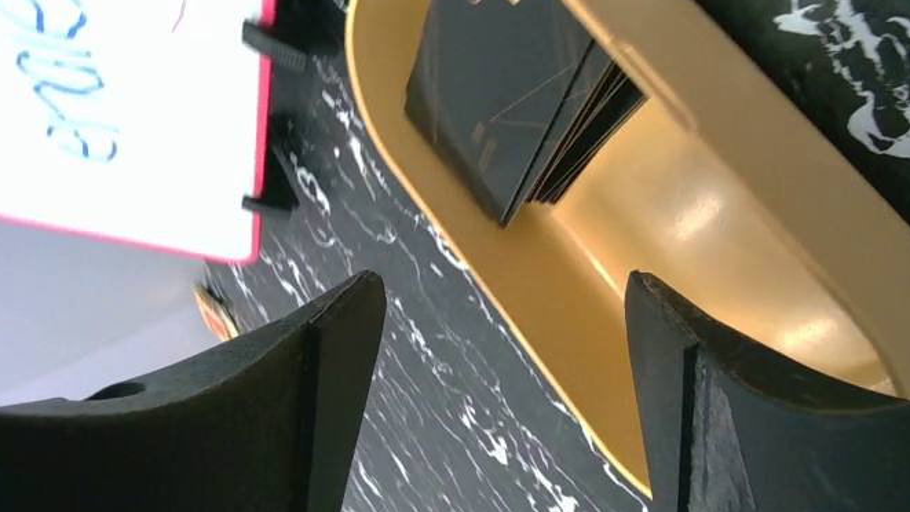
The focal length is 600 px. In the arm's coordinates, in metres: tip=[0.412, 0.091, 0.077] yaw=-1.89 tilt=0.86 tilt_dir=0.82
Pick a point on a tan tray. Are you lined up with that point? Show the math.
Tan tray: at (719, 201)
Where the gripper would land if it went straight down: (645, 202)
Error right in the picture: about 0.023 m
Error up in the picture: about 0.010 m
Picture right, in the arm's axes = (cos(yaw), sin(yaw)) = (cos(-1.89), sin(-1.89)) = (-0.314, -0.949)
Picture up, in the arm's axes = (-sin(yaw), cos(yaw)) = (0.949, -0.314)
Move = error right * picture right + error up * picture up = 0.023 * (-0.314, -0.949) + 0.010 * (0.949, -0.314) = (0.002, -0.025) m
Goal = tip + move = (0.412, 0.091) + (0.002, -0.025) = (0.414, 0.066) m
Length of the move = sqrt(0.002^2 + (-0.025)^2) = 0.025 m
Lined up (within 0.02 m)? 0.025 >= 0.02, so no
